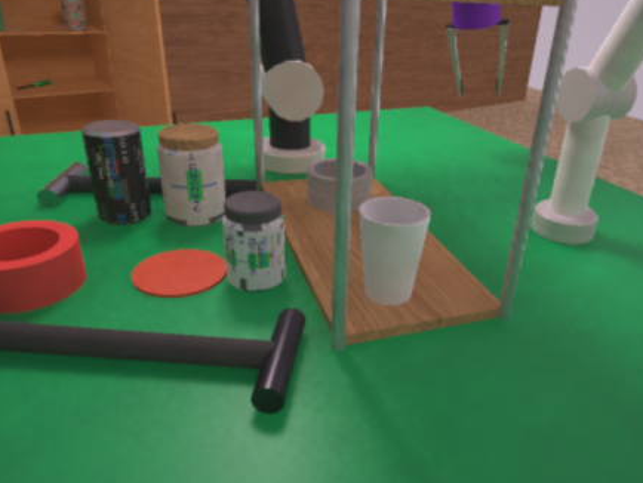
Tell me: the jar at (191, 175) or the cup at (391, 246), which is nearer the camera? Answer in a sentence.
Pretty sure it's the cup.
Can you measure the cup at (391, 246) to the jar at (191, 175) (centimetres)? Answer in a sentence.
I get 30.2 centimeters.
Report the depth value at the point at (274, 140). [centimetres] Answer in a sentence.
The camera is 91.8 centimeters from the point at (274, 140).
How far away does the point at (31, 172) sit from the point where this was shot (centimetres)? Answer in a sentence.
The point at (31, 172) sits about 89.0 centimeters away.
